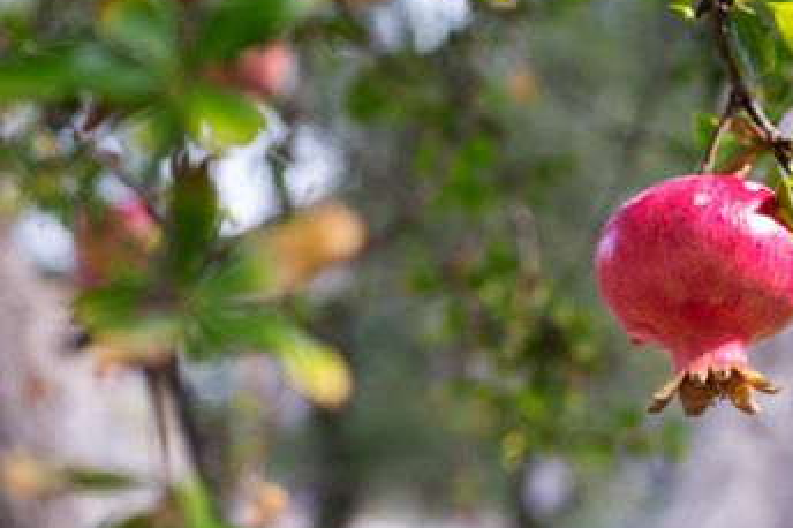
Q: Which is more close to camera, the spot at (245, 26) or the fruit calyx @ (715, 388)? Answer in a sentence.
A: The spot at (245, 26) is closer to the camera.
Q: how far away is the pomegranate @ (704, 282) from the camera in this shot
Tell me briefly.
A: 54.7 cm.
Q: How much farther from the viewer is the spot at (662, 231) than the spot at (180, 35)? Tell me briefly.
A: Looks like 11.9 cm.
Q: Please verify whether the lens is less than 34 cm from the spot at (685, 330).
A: nope
